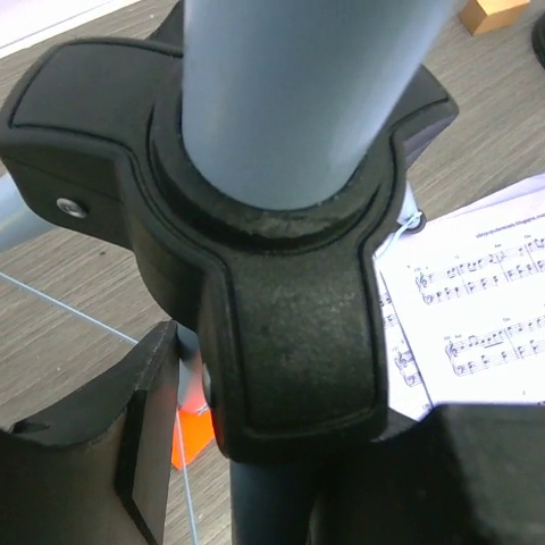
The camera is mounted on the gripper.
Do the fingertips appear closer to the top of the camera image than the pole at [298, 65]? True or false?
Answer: False
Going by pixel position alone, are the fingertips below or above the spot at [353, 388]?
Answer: Above
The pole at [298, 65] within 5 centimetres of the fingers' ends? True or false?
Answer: False
